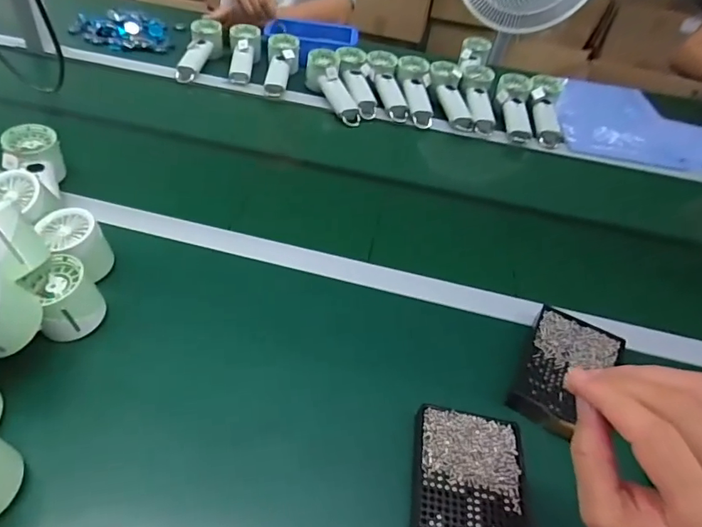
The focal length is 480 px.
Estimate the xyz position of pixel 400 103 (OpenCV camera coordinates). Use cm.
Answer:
(9.5, -30.9, 92.6)

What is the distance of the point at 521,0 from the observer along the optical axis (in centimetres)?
120.4

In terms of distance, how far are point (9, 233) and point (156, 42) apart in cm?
80.1

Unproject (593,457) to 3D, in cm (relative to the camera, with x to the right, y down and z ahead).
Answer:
(13.5, 10.8, 27.3)

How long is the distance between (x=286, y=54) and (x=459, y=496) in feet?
2.859

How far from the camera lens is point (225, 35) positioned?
105.5cm

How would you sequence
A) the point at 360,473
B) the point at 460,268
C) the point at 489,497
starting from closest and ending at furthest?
the point at 489,497 → the point at 360,473 → the point at 460,268

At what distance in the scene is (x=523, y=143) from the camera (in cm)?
90.5

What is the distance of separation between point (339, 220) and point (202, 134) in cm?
41.3

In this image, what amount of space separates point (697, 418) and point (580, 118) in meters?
1.235

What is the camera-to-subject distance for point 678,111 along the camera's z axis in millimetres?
985

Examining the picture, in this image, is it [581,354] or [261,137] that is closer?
[581,354]

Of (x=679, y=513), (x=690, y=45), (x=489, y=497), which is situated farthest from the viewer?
(x=690, y=45)

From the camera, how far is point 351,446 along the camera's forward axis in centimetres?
49.0

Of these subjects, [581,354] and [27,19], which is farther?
[27,19]

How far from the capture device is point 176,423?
0.518 m

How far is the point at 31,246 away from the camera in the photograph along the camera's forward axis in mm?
432

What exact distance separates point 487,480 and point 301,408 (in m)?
0.206

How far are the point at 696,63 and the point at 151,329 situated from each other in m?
1.350

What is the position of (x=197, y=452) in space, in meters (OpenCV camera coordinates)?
(-0.169, 0.207, 0.513)

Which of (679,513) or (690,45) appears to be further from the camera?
(690,45)

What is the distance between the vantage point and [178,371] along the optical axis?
0.530 metres

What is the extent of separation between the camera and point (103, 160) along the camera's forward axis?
120.9cm
